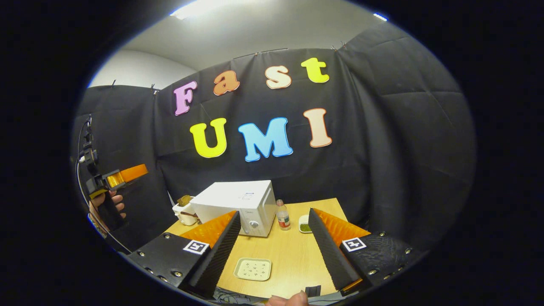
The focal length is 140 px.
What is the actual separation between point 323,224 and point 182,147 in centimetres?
116.1

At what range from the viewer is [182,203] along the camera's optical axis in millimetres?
708

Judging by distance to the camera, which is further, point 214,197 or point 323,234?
point 214,197

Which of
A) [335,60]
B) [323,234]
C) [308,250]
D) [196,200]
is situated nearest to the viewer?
[323,234]

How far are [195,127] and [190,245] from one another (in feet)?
3.49

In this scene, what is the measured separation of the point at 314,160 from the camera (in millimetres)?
850

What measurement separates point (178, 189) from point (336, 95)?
1557 mm

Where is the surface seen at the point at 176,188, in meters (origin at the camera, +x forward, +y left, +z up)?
(0.984, 0.872, -0.335)

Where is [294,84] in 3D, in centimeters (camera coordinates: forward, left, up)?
(83.2, -15.7, 57.8)

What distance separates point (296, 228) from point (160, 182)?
48.76 inches

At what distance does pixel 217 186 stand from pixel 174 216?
0.84m

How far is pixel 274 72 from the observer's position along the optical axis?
2.770ft

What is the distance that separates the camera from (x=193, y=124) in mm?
924

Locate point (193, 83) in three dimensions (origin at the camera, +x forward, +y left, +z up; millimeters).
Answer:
(888, 701, 736)

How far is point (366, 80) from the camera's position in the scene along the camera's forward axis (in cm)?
58.0

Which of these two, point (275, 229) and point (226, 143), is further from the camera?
point (226, 143)

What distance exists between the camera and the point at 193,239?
0.228 feet

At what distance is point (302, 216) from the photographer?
2.221 ft

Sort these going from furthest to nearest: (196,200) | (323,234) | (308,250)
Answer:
(196,200) → (308,250) → (323,234)

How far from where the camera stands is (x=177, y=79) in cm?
168.0

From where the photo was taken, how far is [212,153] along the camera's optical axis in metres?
0.93

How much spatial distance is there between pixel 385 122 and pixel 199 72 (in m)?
1.51

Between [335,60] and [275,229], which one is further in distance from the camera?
[335,60]
